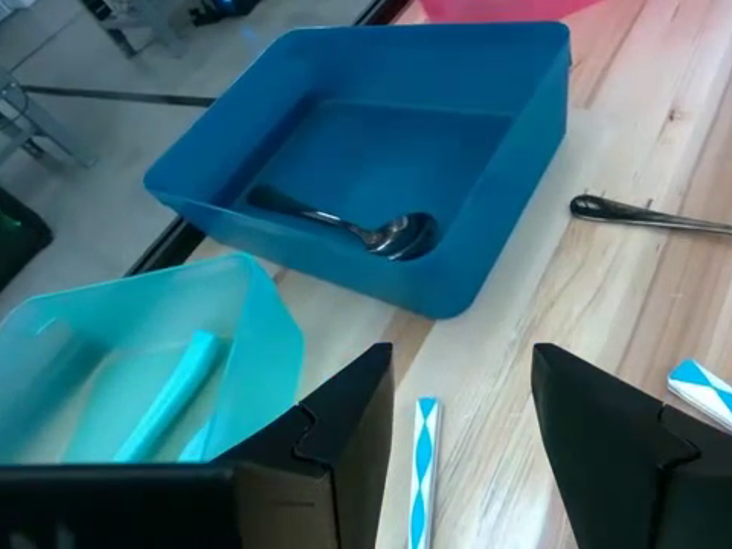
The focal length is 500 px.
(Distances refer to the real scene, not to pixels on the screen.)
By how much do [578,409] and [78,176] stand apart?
3.06 meters

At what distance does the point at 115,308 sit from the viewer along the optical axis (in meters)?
0.33

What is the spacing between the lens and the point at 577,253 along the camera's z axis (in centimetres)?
26.4

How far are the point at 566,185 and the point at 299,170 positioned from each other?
8.53 inches

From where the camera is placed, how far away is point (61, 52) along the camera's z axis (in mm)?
4058

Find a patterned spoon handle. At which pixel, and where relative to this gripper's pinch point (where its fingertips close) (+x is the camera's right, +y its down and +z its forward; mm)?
(423,473), offset (5, 71, 116)

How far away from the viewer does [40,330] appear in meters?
0.33

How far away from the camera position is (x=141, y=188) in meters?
2.35

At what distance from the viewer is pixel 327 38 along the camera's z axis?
398mm

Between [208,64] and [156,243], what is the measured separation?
9.259 ft

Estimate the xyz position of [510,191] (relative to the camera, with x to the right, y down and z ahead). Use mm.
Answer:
(79, -45, 263)

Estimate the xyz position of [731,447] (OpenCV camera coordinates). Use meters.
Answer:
(0.046, 0.022, 0.057)

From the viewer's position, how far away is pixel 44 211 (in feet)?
8.53

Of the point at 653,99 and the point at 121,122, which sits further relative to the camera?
the point at 121,122

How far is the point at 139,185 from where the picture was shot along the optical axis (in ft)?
7.80

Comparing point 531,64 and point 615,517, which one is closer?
point 615,517

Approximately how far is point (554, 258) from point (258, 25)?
3.11 m

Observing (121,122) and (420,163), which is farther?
(121,122)
